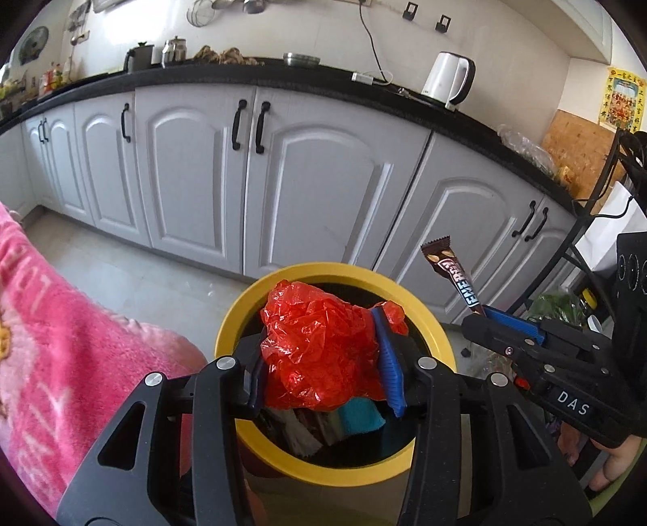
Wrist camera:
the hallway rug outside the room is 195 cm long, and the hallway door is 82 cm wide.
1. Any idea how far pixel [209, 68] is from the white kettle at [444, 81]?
73.7 centimetres
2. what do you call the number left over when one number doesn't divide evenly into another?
the remainder
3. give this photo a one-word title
kitchen
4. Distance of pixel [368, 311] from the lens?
11.2 centimetres
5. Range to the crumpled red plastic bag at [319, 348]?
8.7 centimetres
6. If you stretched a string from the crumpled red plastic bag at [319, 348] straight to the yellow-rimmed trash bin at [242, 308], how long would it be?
19.5 centimetres
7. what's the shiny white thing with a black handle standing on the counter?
an electric kettle
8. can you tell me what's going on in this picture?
black robot grippers are in a kitchen with white cabinets, one holding a crumpled red plastic bag over a yellow-rimmed bin and another holding a small wrapped snack bar.
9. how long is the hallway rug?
the hallway rug is 195 cm long.
